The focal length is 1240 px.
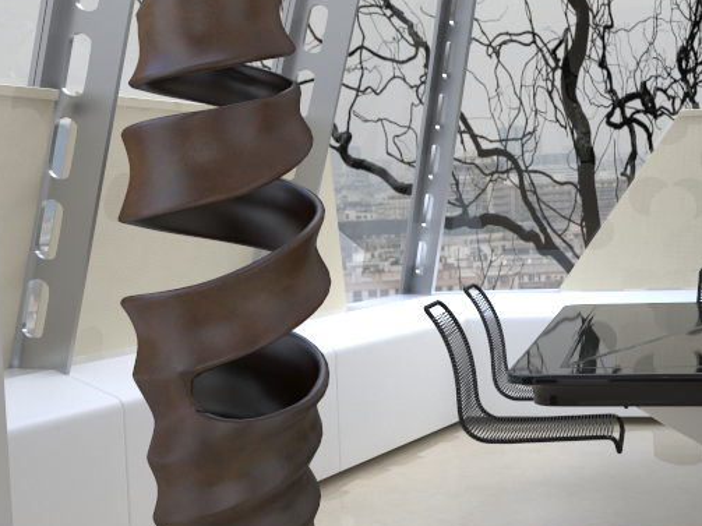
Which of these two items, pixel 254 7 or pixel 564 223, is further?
pixel 564 223

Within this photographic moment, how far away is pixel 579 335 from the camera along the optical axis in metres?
4.65

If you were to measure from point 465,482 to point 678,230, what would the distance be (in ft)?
7.74

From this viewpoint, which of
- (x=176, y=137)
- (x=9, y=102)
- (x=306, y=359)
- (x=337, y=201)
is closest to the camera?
(x=176, y=137)

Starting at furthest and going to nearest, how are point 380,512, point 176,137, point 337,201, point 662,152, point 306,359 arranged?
point 662,152 → point 337,201 → point 380,512 → point 306,359 → point 176,137

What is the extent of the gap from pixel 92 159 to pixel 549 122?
3.52 metres

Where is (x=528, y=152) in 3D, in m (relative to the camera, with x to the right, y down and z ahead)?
(1.04, -0.64, 7.25)

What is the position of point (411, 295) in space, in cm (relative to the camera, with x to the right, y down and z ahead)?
(37, 20, 752)

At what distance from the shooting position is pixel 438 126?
730 centimetres

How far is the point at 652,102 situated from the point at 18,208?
13.0 feet

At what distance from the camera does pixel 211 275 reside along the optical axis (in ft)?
18.3

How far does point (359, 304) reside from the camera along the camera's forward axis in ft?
22.7

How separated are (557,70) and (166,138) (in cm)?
466

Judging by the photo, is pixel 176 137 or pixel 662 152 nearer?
pixel 176 137

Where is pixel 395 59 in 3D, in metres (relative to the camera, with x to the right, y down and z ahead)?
(0.24, -1.10, 6.71)

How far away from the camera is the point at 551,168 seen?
7.25 meters

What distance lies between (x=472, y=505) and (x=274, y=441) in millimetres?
2577

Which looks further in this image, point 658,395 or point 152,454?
point 658,395

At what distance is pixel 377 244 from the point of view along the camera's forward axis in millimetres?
7143

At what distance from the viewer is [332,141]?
250 inches

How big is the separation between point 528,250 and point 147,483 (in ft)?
11.8

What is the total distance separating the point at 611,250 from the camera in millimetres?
7273

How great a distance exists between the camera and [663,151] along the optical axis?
7006 millimetres
